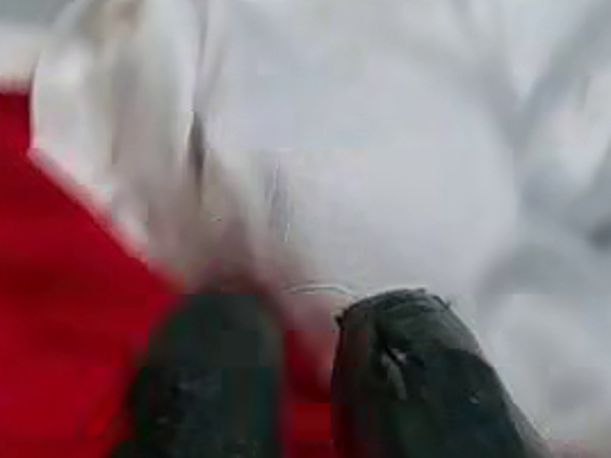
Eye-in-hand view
Estimate, in the real 3D scene, the distance from the spot at pixel (x=436, y=242) to the spot at pixel (x=352, y=142). (in millimetres) Format: JSON
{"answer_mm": 32}
Estimate, in the real 3D scene, the distance from the spot at pixel (x=142, y=238) to the spot at pixel (x=142, y=445). (in millimetres) Format: JSON
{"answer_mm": 174}
Estimate, in the real 3D scene, the distance from the spot at pixel (x=302, y=105) to the spot at pixel (x=158, y=217). (in millimetres) Format: JSON
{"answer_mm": 47}
